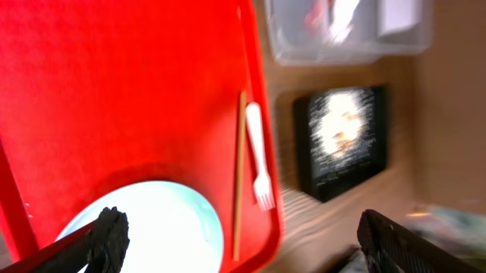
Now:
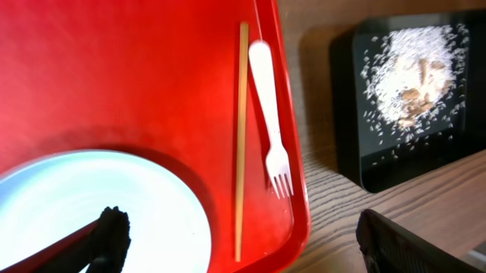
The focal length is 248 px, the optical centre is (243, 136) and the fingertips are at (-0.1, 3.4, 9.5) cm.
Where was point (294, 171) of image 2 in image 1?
[273, 190]
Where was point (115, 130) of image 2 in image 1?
[159, 166]
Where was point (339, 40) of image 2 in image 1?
[298, 103]
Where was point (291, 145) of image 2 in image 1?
[271, 172]
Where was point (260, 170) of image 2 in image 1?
[250, 191]
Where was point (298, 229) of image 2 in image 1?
[275, 233]
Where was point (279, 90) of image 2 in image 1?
[264, 135]
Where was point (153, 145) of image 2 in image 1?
[184, 176]
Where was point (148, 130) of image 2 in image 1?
[181, 164]
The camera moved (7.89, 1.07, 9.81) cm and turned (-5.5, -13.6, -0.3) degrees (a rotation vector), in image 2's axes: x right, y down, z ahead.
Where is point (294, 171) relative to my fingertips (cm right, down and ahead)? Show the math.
Match in image 1: (273, 190)
Lens distortion: small
Without the rotation = (273, 190) rotated by (5.5, 13.6, 0.3) degrees = (334, 168)
Disparity in x = 334 - 294 = 40 px
Pixels from centre = 334 - 243 = 91 px
Depth = (focal length * move right - pixels from centre * move ahead) / disparity = (248 * 7.89 - 91 * 9.81) / 40 = (1956.72 - 892.71) / 40 = 1064.01 / 40 = 26.6 cm
Right of the camera = (x - centre x) * depth / focal length = (294 - 243) * 26.6 / 248 = 5.5 cm
Down from the camera = (y - centre y) * depth / focal length = (171 - 136) * 26.6 / 248 = 3.8 cm
Offset = (right, down, depth) - fingertips = (5.5, 3.8, 26.6) - (-0.1, 3.4, 9.5) = (5.6, 0.4, 17.1) cm
Between the fingers? no
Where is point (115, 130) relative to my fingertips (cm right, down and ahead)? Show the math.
Match in image 1: (159, 166)
Lens distortion: small
Without the rotation = (159, 166) rotated by (5.5, 13.6, 0.3) degrees = (221, 141)
Disparity in x = 221 - 115 = 106 px
Pixels from centre = 221 - 243 = -22 px
Depth = (focal length * move right - pixels from centre * move ahead) / disparity = (248 * 7.89 - (-22) * 9.81) / 106 = (1956.72 - (-215.82)) / 106 = 2172.54 / 106 = 20.5 cm
Right of the camera = (x - centre x) * depth / focal length = (115 - 243) * 20.5 / 248 = -10.6 cm
Down from the camera = (y - centre y) * depth / focal length = (130 - 136) * 20.5 / 248 = -0.5 cm
Offset = (right, down, depth) - fingertips = (-10.6, -0.5, 20.5) - (-0.1, 3.4, 9.5) = (-10.5, -3.9, 11.0) cm
Between the fingers? no
